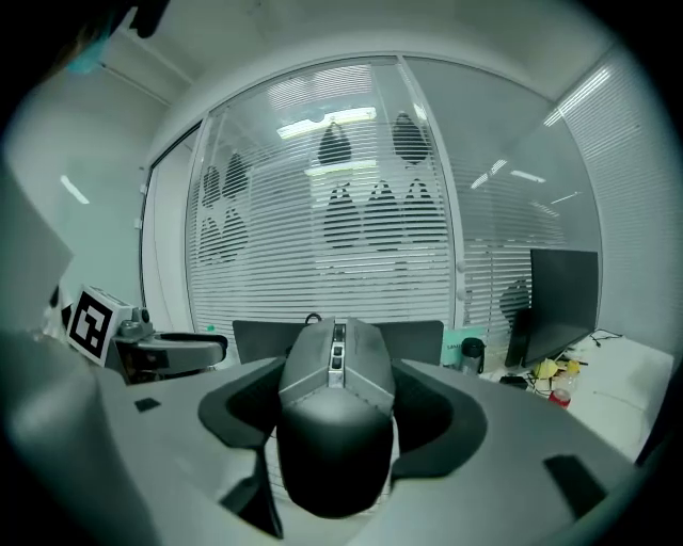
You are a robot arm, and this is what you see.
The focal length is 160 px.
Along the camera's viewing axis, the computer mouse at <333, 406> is 74 mm out.
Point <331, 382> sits 84 mm from the camera.
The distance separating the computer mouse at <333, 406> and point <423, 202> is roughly 619 mm.
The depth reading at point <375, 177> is 536 mm.
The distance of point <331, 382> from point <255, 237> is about 706 mm.
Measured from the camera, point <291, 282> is 608 mm away.
